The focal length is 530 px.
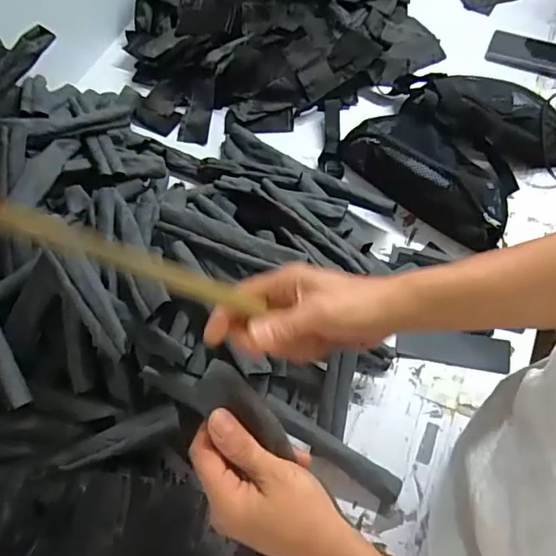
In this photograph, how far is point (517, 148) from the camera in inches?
33.33

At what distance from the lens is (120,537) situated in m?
0.570

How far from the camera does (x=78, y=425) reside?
63.1cm

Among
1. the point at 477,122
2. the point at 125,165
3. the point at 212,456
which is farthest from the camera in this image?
the point at 477,122

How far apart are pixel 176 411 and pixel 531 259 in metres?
0.409

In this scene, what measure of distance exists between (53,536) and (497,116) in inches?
33.31

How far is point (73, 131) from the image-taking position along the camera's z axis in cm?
73.8

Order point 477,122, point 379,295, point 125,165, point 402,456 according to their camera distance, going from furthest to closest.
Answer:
1. point 477,122
2. point 125,165
3. point 402,456
4. point 379,295

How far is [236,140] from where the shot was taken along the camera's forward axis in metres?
0.887

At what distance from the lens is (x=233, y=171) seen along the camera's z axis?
0.805 m

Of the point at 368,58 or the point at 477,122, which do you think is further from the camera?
the point at 368,58

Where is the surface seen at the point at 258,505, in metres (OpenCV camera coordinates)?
(-0.012, 0.143, 0.340)

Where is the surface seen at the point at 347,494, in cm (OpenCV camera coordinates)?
(8.3, 25.6, 63.6)

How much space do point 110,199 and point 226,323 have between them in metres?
0.315

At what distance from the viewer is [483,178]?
2.696 feet

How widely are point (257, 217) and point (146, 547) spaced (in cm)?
41.0

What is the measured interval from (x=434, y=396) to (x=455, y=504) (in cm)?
26.0

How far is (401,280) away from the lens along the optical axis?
411 millimetres

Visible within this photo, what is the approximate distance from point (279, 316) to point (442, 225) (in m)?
0.508

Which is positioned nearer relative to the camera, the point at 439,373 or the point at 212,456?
the point at 212,456

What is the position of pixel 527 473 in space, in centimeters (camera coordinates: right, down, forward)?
(15.6, 12.2, 32.8)

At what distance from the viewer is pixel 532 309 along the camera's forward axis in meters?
0.410

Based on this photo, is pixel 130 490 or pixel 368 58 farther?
pixel 368 58
